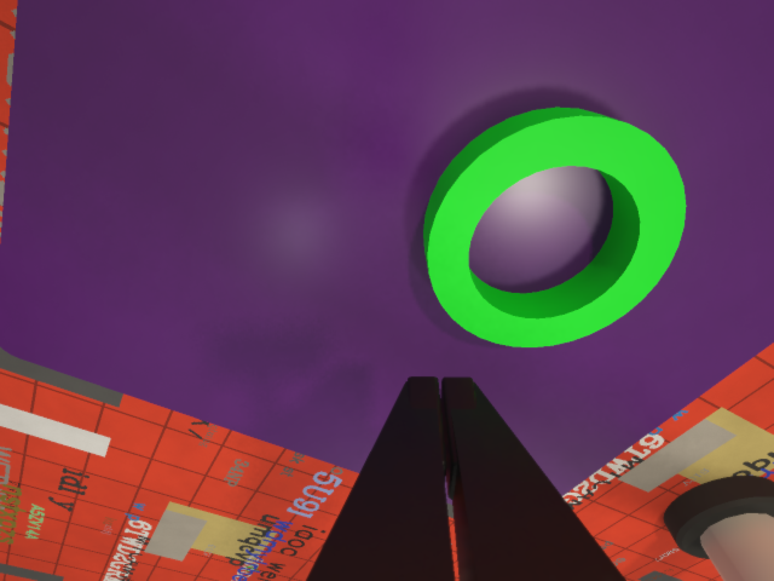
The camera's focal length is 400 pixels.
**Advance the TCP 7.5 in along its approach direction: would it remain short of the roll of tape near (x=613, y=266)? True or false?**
false

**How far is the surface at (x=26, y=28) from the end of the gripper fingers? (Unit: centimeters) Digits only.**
20.9

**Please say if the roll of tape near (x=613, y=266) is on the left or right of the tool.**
right

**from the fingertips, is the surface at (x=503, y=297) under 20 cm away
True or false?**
true

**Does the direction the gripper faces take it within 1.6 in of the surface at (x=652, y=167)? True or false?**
false

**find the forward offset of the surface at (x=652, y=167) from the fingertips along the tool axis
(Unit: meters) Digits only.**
0.086

